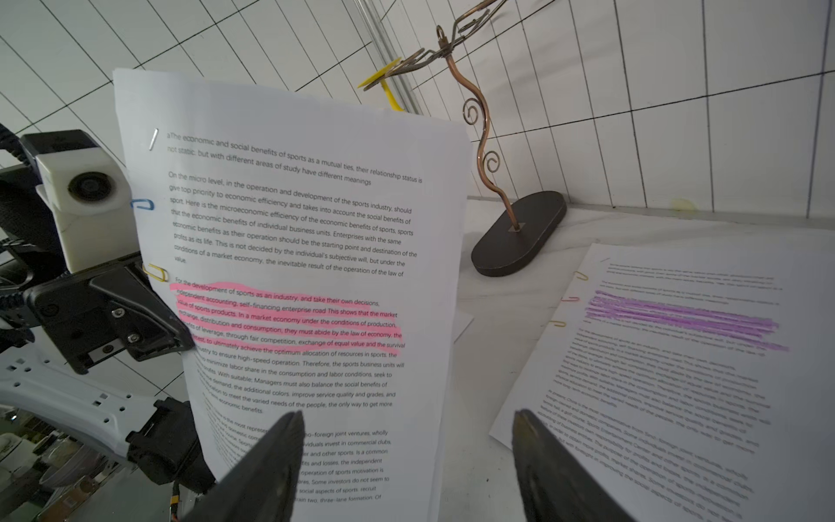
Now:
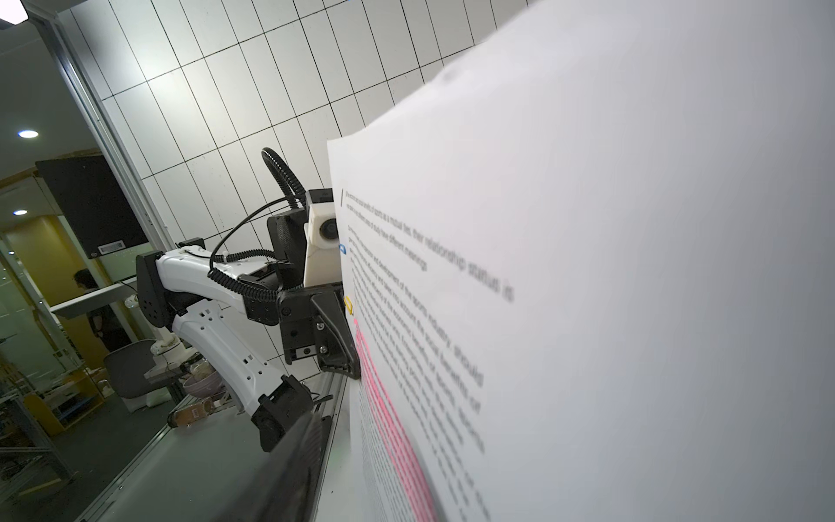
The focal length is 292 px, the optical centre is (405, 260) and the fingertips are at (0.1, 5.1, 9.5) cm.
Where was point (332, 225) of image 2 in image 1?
[90, 181]
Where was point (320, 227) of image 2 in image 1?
[68, 187]
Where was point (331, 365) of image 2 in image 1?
[151, 350]
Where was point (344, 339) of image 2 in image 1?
[159, 314]
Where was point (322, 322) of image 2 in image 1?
[119, 307]
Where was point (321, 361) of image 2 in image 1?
[135, 352]
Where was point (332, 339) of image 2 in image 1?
[143, 321]
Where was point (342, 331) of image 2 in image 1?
[153, 306]
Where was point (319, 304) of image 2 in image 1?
[106, 287]
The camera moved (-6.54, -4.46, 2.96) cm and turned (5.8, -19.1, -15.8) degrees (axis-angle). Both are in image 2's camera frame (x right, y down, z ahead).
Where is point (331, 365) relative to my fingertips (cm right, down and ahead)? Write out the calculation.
In image 1: (151, 350)
Lens distortion: small
Without the rotation = (151, 350) rotated by (-5.8, 19.1, 15.8) degrees = (269, 313)
Shift in x = 269 - 331 = -62 px
Pixels from centre = 269 - 405 = -136 px
Depth = (focal length * move right - pixels from centre * move ahead) / shift = (292 * (-6.54) - (-136) * 2.96) / (-62) = (-1909.68 - (-402.56)) / (-62) = -1507.12 / (-62) = 24.3 cm
Right of the camera ≈ -6.2 cm
Down from the camera ≈ 8.2 cm
Offset = (right, down, depth) - fingertips = (-6.2, 8.2, 24.3) - (0.1, 5.1, 9.5) = (-6.3, 3.1, 14.8) cm
Would the fingertips close on that exact spot? no
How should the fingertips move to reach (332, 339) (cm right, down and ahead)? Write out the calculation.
In image 1: (143, 321)
Lens distortion: small
Without the rotation = (143, 321) rotated by (-5.8, 19.1, 15.8) degrees = (271, 288)
Shift in x = 271 - 332 = -61 px
Pixels from centre = 271 - 405 = -134 px
Depth = (focal length * move right - pixels from centre * move ahead) / shift = (292 * (-6.54) - (-134) * 2.96) / (-61) = (-1909.68 - (-396.64)) / (-61) = -1513.04 / (-61) = 24.8 cm
Right of the camera ≈ -6.1 cm
Down from the camera ≈ 6.3 cm
Offset = (right, down, depth) - fingertips = (-6.1, 6.3, 24.8) - (0.1, 5.1, 9.5) = (-6.2, 1.2, 15.3) cm
Would the fingertips close on that exact spot? no
